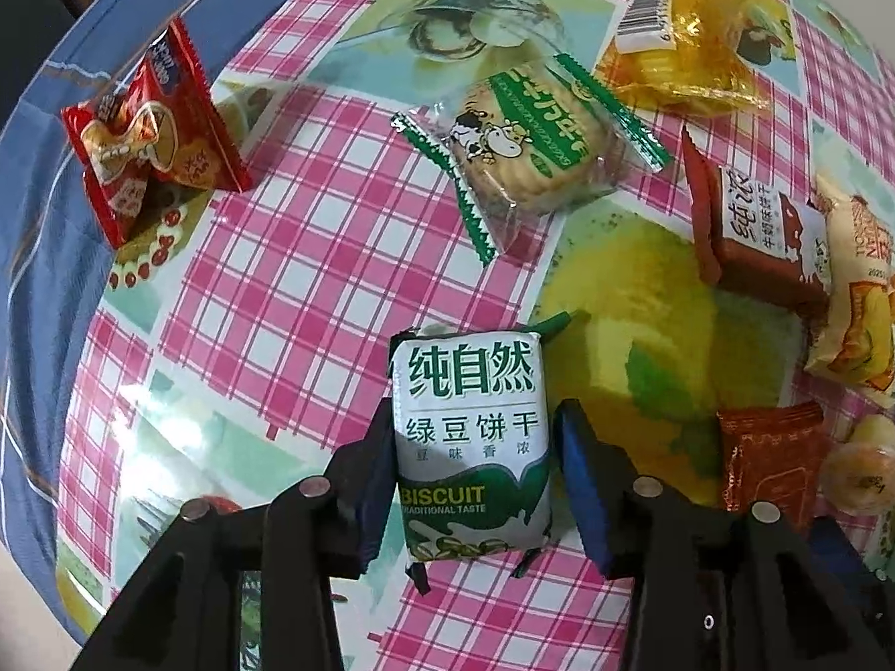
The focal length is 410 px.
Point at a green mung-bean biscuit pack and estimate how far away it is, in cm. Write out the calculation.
Pixel: (472, 447)
Edge pixels: (396, 451), (548, 439)
Size in pixels = √((548 - 396)² + (451 - 439)²) = 152 px
True size ≈ 3.9 cm
Distance from the camera = focal length × true size / size in pixels = 410 × 3.9 / 152 = 10.5 cm
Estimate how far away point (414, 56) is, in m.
0.151
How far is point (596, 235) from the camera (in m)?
0.139
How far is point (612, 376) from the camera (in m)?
0.130
